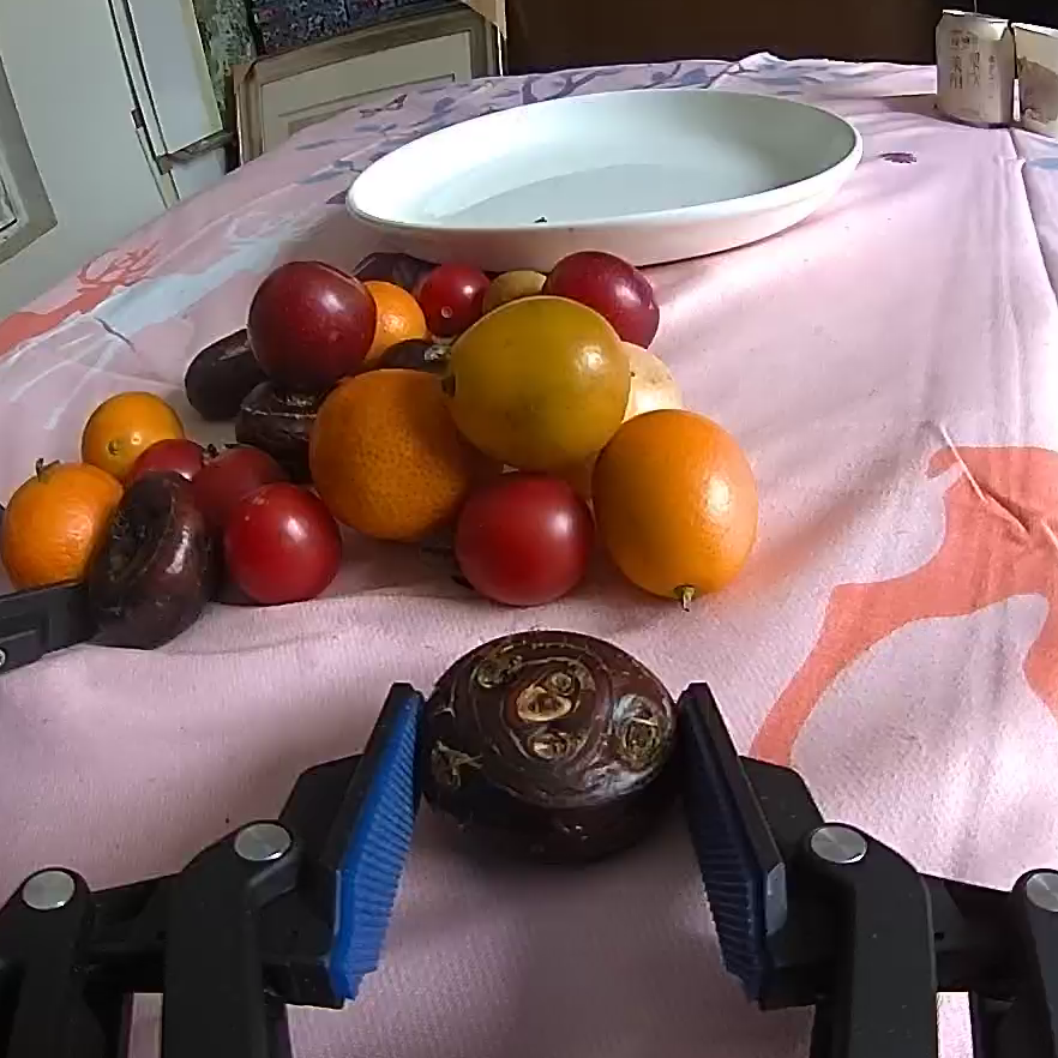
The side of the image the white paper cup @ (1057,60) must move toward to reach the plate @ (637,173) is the left.
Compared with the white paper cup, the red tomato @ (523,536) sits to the left in the photo.
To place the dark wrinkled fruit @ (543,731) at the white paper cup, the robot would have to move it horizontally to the right in the image.
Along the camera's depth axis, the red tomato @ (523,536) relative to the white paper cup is closer.
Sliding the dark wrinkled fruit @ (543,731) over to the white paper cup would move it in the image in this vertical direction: up.
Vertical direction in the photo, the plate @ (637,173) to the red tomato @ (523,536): down.
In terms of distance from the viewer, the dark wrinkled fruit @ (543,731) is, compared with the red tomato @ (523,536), closer.
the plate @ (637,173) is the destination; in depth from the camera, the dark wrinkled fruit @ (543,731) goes farther
